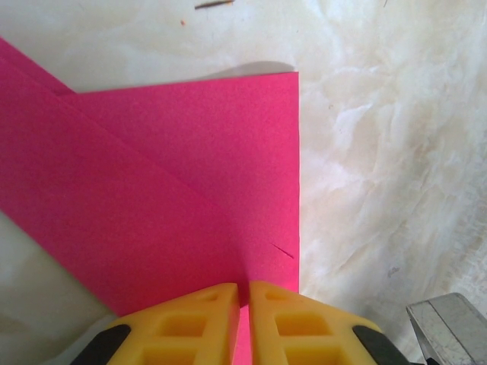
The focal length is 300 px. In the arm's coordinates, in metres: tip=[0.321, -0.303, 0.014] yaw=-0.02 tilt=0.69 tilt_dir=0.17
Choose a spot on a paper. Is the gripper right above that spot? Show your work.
Paper: pixel (160, 190)
Spot straight below the gripper: (241, 294)
Error right in the picture ≈ -0.024 m
Error up in the picture ≈ 0.040 m
Picture right, in the arm's axes = (cos(yaw), sin(yaw)) = (cos(-0.02), sin(-0.02)) = (1.000, -0.020)
Picture up, in the arm's axes = (-sin(yaw), cos(yaw)) = (0.020, 1.000)
Move = error right × picture right + error up × picture up = -0.024 × (1.000, -0.020) + 0.040 × (0.020, 1.000) = (-0.023, 0.040) m
Goal = tip + move = (0.321, -0.303) + (-0.023, 0.040) = (0.298, -0.263) m
Length of the move = √((-0.023)² + 0.040²) = 0.046 m
Lined up (within 0.02 m)? 0.046 ≥ 0.02, so no
